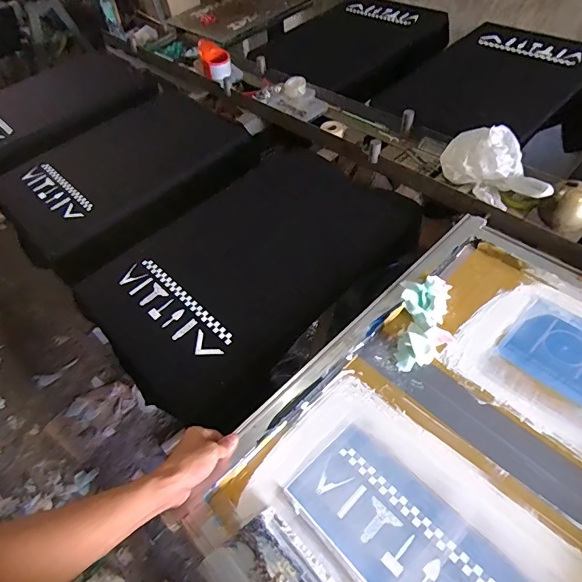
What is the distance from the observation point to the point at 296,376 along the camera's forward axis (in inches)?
26.74

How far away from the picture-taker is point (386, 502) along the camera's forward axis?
23.01 inches

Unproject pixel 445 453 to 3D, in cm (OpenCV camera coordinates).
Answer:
(21.7, 22.7, 61.2)

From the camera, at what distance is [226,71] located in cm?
138.6

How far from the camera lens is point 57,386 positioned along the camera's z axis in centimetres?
191.1

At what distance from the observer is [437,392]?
67.1cm

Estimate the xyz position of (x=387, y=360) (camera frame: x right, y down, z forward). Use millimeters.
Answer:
(158, 114, 707)

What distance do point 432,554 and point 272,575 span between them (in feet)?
0.667

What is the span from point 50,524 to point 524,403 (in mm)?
642

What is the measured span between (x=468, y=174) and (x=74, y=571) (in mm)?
939

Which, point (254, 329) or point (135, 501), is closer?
point (135, 501)

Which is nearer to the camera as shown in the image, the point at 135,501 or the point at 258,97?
the point at 135,501

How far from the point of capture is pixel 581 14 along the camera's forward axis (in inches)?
75.89

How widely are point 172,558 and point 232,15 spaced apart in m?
2.465

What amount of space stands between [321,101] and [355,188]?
0.355 metres

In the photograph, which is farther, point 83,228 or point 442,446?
point 83,228

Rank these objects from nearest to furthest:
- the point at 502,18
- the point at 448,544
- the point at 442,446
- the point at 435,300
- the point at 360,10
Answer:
the point at 448,544
the point at 442,446
the point at 435,300
the point at 360,10
the point at 502,18

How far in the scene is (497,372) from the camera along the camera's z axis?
0.686 metres

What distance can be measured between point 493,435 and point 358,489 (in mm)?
214

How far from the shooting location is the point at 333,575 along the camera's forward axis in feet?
1.738

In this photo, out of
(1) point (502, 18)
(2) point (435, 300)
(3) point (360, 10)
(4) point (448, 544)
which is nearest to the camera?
(4) point (448, 544)

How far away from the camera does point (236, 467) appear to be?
608 millimetres

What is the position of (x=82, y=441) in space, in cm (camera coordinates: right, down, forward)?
(-87.1, 62.4, 172.3)
